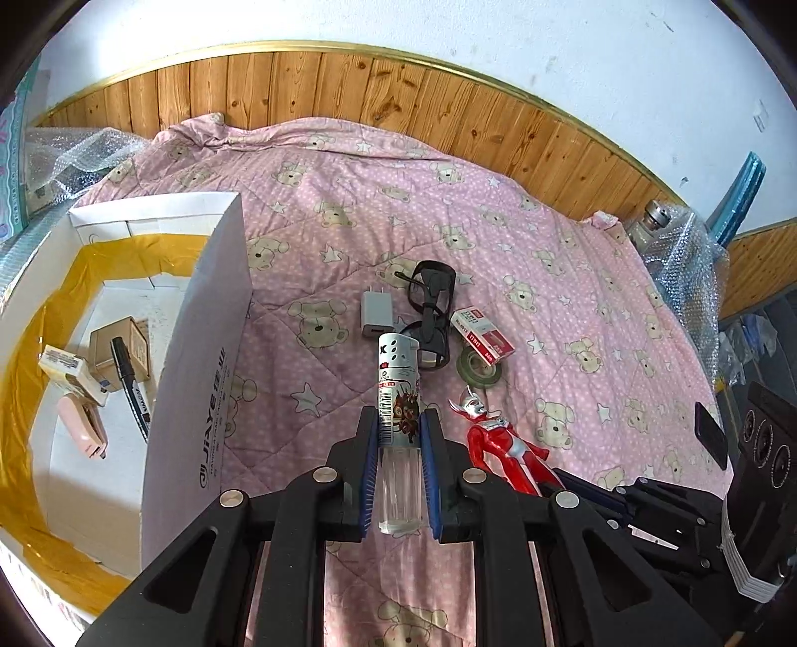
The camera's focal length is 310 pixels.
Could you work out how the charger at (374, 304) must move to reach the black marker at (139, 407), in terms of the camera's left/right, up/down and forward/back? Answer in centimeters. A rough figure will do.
left by 18 / down by 9 / back by 14

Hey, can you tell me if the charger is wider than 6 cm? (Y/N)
N

